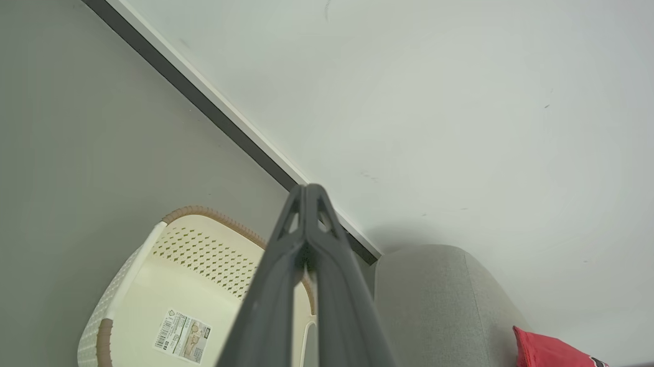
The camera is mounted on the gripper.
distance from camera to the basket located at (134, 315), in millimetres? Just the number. 410
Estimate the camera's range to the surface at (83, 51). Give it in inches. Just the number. 18.6
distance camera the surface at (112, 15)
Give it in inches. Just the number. 20.3
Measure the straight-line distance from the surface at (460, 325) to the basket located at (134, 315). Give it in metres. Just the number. 0.553
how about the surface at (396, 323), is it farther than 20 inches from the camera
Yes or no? Yes.
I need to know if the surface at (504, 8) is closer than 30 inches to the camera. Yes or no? Yes.
